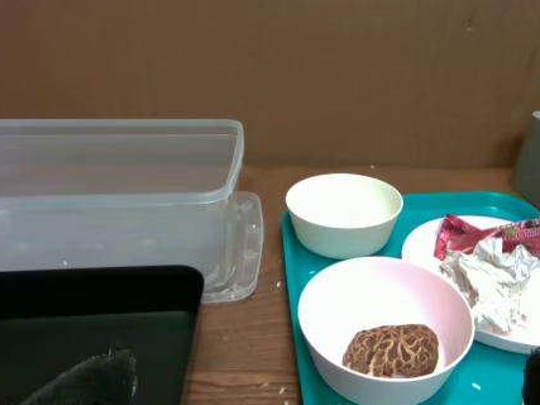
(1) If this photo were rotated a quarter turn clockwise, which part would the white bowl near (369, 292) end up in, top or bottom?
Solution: Bottom.
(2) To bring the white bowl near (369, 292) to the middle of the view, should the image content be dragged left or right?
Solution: Left.
